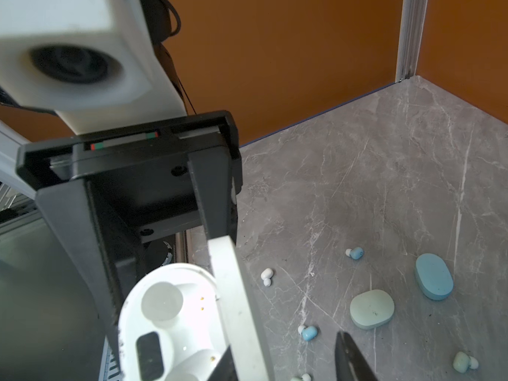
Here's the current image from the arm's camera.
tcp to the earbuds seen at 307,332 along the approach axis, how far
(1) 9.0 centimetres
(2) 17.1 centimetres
2

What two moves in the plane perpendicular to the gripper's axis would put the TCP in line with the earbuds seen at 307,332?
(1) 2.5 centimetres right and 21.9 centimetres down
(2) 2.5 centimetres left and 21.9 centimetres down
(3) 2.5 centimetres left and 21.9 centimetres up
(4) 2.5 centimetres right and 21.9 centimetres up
1

